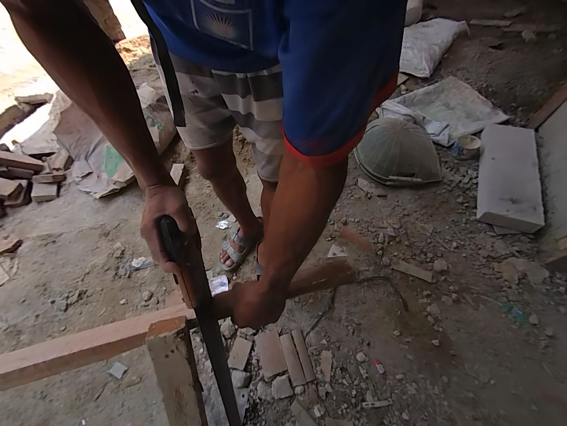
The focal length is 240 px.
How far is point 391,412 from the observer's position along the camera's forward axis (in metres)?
0.72

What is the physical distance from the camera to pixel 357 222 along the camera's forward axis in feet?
3.47

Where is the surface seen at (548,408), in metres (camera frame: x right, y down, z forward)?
(0.812, 0.599, 0.731)

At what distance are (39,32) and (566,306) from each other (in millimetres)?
1544

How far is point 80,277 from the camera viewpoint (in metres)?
0.96

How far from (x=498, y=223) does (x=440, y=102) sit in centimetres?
90.6

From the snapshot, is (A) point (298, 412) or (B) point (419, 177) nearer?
(A) point (298, 412)

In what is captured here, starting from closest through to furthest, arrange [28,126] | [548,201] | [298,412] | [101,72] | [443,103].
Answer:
1. [101,72]
2. [298,412]
3. [548,201]
4. [443,103]
5. [28,126]

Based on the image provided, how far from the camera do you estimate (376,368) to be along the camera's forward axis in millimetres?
780

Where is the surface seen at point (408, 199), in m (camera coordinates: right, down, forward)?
(0.593, -0.063, 1.133)

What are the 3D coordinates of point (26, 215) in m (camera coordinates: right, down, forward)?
(-1.242, 0.012, 1.151)

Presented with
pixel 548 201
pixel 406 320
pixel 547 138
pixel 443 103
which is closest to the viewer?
pixel 406 320

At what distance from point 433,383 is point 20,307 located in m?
1.49

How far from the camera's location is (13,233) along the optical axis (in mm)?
1096

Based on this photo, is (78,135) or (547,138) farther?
(78,135)

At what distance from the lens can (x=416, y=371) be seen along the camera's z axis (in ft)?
2.52

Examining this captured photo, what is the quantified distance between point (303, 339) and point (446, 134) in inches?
49.12

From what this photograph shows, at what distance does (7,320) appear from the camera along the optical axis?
0.88 metres

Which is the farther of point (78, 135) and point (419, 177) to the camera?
point (78, 135)

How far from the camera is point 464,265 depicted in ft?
3.18

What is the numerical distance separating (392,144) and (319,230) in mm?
996

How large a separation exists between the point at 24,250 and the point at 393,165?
5.542 feet

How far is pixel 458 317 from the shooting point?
870 mm
